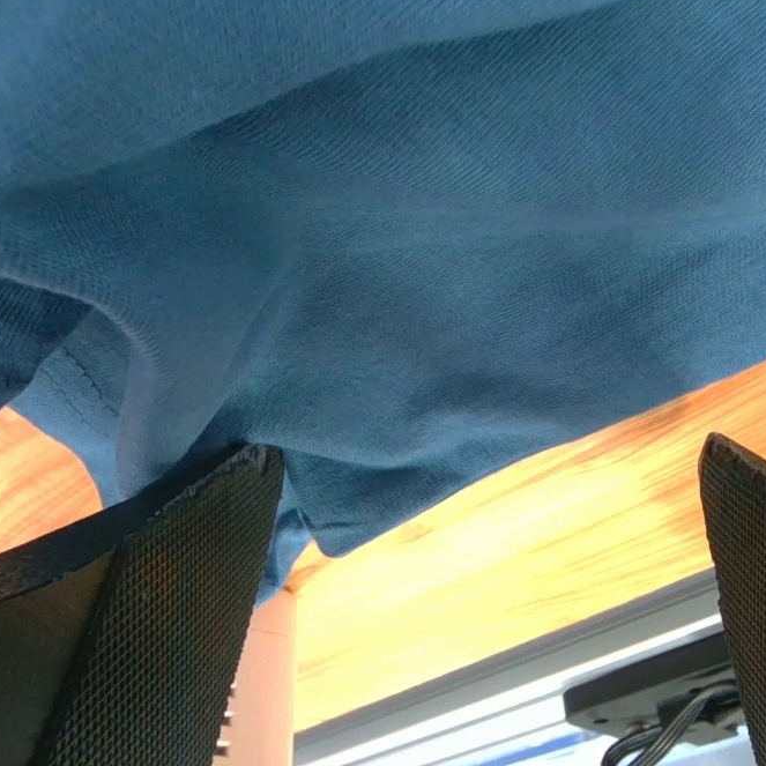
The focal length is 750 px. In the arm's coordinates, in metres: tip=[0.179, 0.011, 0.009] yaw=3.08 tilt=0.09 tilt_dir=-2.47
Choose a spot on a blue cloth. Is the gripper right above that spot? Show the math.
Blue cloth: pixel (366, 201)
Spot straight below the gripper: (487, 440)
Error right in the picture ≈ -0.018 m
Error up in the picture ≈ 0.059 m
Picture right, in the arm's axes = (cos(yaw), sin(yaw)) = (cos(3.08), sin(3.08)) = (-0.998, 0.062)
Picture up, in the arm's axes = (-sin(yaw), cos(yaw)) = (-0.062, -0.998)
Move = error right * picture right + error up * picture up = -0.018 * (-0.998, 0.062) + 0.059 * (-0.062, -0.998) = (0.014, -0.060) m
Goal = tip + move = (0.179, 0.011) + (0.014, -0.060) = (0.193, -0.049) m
Distance to move = sqrt(0.014^2 + (-0.060)^2) = 0.062 m
Lined up (within 0.02 m)? 0.062 >= 0.02, so no
